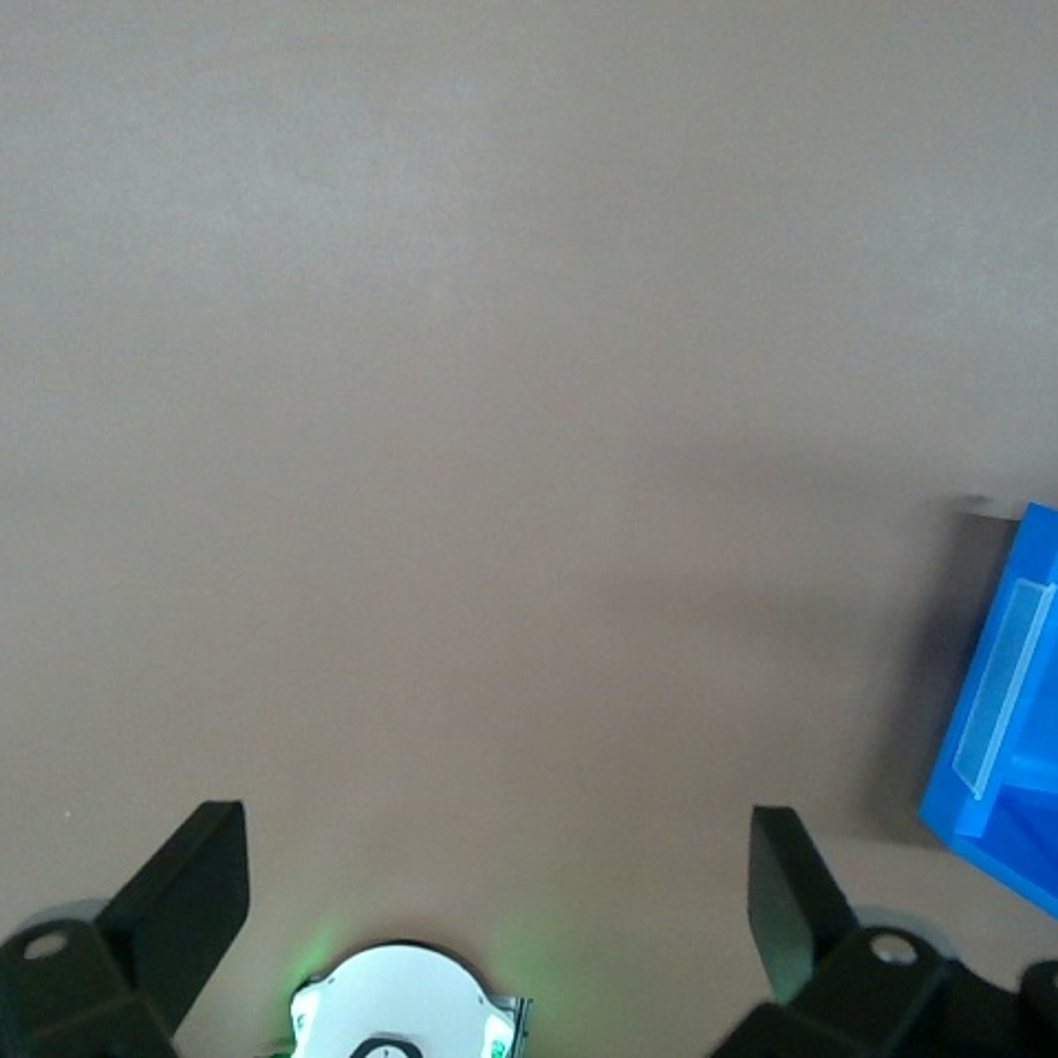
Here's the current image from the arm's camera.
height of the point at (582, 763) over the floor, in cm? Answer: About 0.0 cm
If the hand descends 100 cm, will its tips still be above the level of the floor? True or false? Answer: False
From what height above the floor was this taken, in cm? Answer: About 59.0 cm
